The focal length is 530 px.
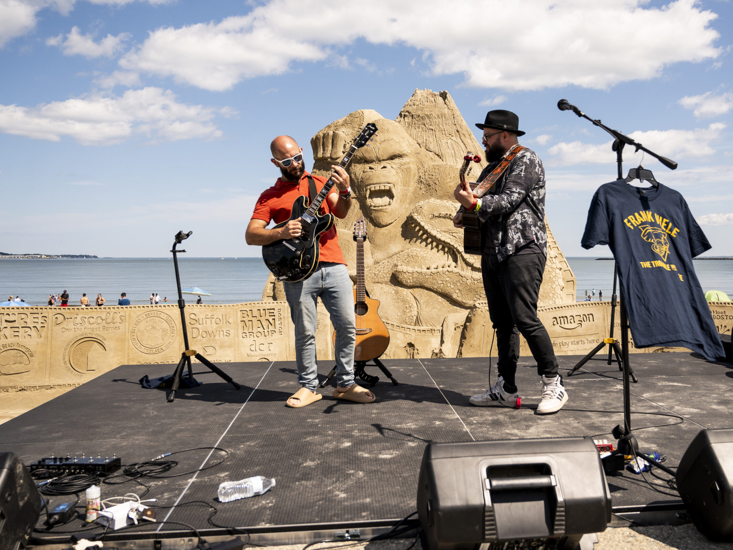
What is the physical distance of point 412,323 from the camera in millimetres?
11450

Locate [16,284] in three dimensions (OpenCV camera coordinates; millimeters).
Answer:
(-39111, 1033, 59858)

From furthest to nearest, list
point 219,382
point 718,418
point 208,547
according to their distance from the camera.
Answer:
1. point 219,382
2. point 718,418
3. point 208,547

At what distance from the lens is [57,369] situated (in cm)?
1055

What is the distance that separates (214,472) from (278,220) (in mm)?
1767

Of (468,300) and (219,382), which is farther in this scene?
(468,300)

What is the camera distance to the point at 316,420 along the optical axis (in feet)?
11.4

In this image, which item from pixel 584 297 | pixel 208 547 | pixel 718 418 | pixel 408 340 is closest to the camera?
pixel 208 547

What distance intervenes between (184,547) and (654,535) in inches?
72.0

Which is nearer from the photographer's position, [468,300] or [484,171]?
[484,171]

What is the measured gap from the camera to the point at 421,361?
18.2 ft

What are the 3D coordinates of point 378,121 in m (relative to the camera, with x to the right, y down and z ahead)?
(0.28, -3.64, 12.50)

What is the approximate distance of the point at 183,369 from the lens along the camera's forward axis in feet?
15.2

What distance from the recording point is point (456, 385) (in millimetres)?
4368

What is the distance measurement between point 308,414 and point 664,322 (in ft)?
7.39

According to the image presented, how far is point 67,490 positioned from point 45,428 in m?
1.28

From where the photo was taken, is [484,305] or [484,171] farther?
[484,305]

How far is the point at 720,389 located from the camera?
4065mm

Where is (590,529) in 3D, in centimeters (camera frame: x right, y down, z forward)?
(75, 85, 174)

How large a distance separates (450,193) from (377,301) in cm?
792

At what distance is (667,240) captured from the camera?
108 inches

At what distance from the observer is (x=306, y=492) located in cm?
239

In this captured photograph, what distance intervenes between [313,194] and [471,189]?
1.10 metres
